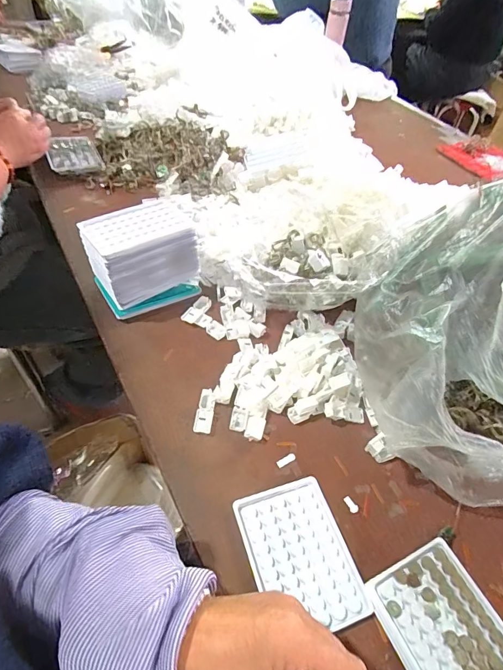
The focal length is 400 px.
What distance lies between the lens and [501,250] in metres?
0.450

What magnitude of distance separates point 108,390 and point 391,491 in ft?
2.832

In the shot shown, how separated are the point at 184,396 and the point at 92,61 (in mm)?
1100

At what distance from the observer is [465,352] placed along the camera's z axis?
44.1 centimetres

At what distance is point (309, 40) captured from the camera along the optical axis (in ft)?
4.564

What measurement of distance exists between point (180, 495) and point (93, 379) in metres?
0.784

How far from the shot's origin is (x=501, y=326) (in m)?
0.395

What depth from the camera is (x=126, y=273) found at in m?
0.515

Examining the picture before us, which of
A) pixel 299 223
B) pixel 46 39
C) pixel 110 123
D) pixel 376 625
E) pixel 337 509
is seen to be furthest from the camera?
pixel 46 39

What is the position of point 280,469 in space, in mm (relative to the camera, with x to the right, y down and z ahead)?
(32, 151, 445)

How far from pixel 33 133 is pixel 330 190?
548mm

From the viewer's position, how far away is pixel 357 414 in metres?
0.505

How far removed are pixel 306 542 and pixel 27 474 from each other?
0.867ft

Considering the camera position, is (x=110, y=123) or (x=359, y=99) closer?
(x=110, y=123)

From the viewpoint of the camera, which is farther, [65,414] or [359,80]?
[359,80]

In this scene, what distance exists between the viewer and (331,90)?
135.1 centimetres

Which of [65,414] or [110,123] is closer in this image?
[110,123]

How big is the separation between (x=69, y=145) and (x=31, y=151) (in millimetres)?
156

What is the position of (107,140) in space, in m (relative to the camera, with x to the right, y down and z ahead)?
(-0.320, -0.434, 0.892)

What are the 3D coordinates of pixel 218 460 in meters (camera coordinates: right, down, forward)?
(-0.036, 0.139, 0.442)

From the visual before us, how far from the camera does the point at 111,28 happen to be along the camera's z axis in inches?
49.42

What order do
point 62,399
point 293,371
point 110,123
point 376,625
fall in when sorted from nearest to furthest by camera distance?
1. point 376,625
2. point 293,371
3. point 110,123
4. point 62,399

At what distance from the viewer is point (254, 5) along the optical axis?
2091 millimetres
